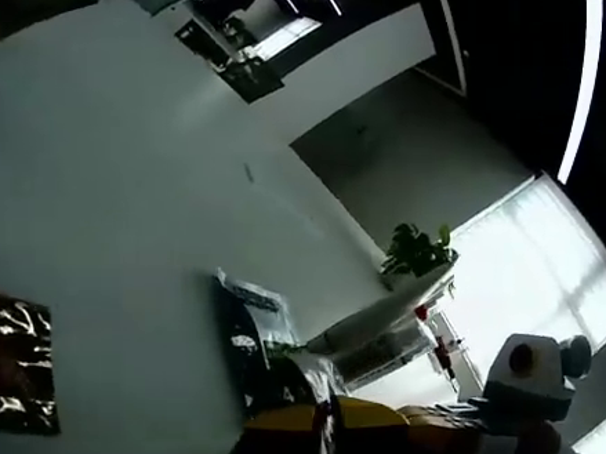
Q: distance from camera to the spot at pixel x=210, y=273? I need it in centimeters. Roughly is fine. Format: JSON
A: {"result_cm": 24}
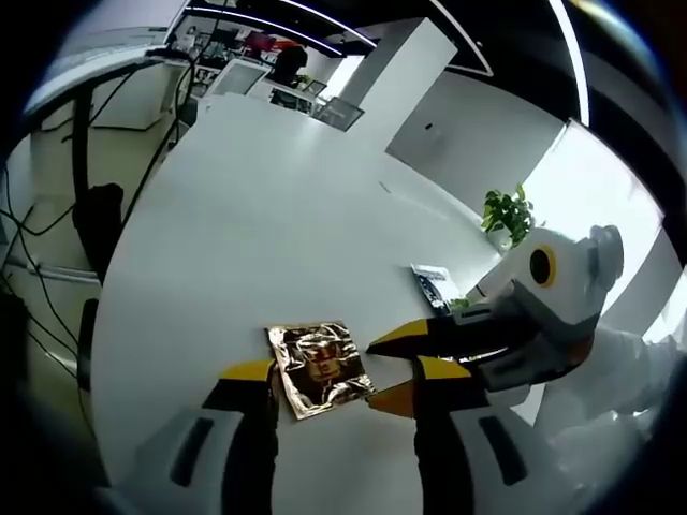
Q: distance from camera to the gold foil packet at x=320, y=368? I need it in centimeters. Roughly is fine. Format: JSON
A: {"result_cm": 13}
